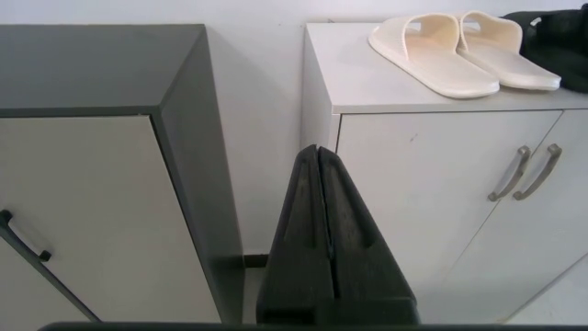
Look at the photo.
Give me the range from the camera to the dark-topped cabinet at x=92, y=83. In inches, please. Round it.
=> About 12 inches
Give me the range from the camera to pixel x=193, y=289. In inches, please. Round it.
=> About 20 inches
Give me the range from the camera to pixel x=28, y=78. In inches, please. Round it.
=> About 12 inches
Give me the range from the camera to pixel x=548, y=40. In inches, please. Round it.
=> About 14 inches
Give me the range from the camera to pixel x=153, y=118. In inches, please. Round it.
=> About 11 inches
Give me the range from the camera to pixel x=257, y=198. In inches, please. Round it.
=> About 29 inches
